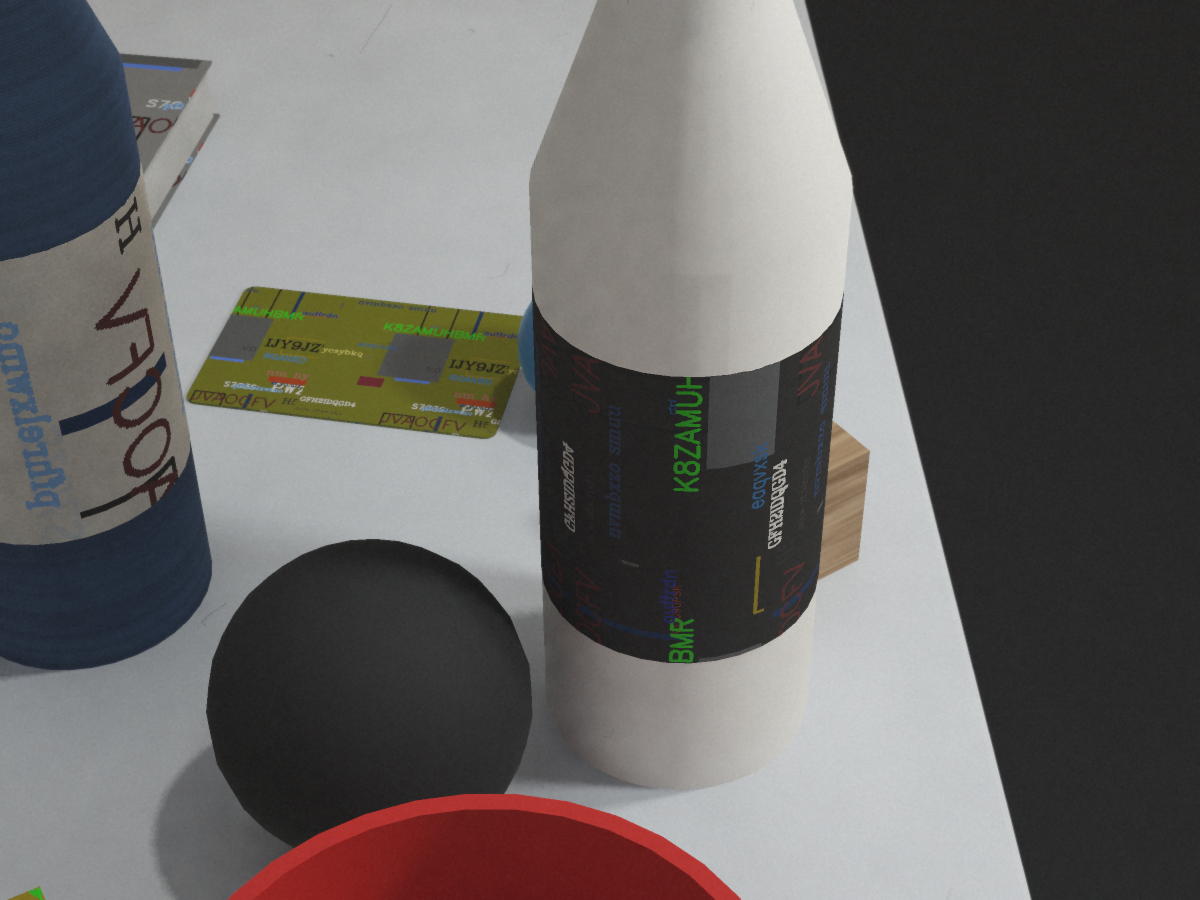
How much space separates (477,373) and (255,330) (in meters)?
0.07

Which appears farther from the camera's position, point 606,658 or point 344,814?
point 606,658

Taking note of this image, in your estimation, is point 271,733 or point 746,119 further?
point 271,733

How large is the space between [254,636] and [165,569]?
7.9 cm

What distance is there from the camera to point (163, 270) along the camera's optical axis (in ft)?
1.94

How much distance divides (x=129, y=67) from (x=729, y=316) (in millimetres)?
345

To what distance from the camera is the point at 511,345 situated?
562 mm

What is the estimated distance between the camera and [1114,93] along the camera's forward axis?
6.926ft

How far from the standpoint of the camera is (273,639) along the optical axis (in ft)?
1.29

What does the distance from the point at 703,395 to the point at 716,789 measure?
0.11 metres

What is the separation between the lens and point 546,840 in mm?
307

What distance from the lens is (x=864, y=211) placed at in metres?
1.95

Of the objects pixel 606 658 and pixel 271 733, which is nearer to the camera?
pixel 271 733

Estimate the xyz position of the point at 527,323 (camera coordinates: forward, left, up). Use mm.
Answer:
(522, 19, 33)

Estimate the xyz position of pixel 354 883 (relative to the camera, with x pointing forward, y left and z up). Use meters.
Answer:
(0.306, 0.037, -0.066)

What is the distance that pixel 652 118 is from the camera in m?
0.34

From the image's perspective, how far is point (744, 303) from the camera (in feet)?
1.17

